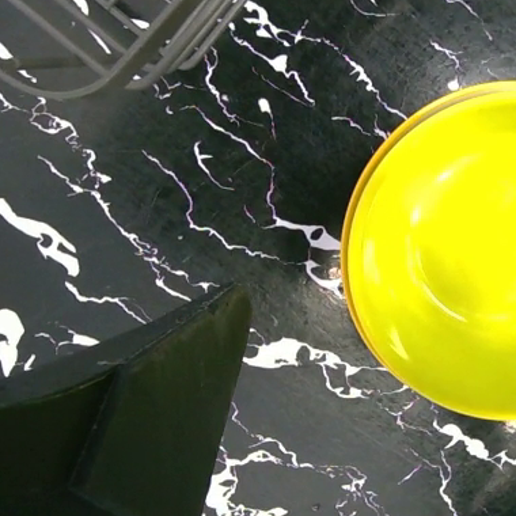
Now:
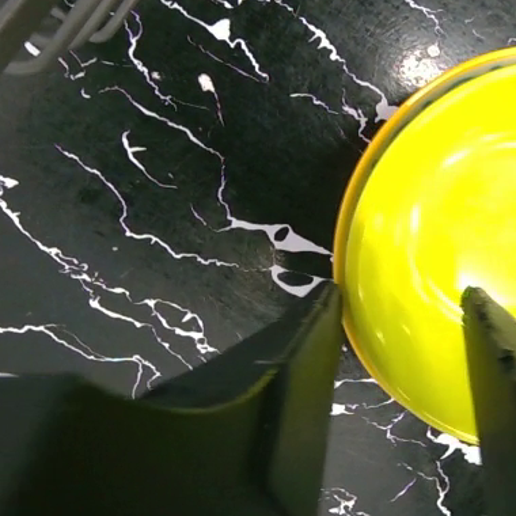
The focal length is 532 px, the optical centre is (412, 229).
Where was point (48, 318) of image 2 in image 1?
[122, 292]
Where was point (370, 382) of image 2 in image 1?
[384, 370]
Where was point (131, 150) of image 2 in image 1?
[200, 157]
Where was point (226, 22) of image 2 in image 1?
[283, 57]
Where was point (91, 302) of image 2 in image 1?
[157, 281]
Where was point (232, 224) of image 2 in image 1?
[277, 223]
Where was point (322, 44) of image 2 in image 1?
[360, 77]
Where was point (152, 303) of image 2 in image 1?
[206, 286]
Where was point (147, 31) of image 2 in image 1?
[221, 63]
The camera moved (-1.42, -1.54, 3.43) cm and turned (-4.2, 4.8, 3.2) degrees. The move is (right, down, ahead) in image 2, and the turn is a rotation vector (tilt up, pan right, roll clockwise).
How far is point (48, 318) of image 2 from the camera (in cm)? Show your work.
Same point in image 1: (122, 292)
Lens distortion: too large to triangulate
Estimated depth ≈ 21.2 cm
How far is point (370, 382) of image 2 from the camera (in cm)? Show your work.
Same point in image 1: (384, 370)
Lens distortion: small
Corrected for the turn = (384, 370) rotated by (4.2, -4.8, -3.2) degrees = (347, 332)
Parallax in y = 332 - 382 = -50 px
Pixels from centre = 332 - 229 = 103 px
Depth = (focal length * move down - pixels from centre * move ahead) / parallax = (532 * (-1.54) - 103 * 3.43) / (-50) = (-819.28 - 353.29) / (-50) = -1172.57 / (-50) = 23.5 cm
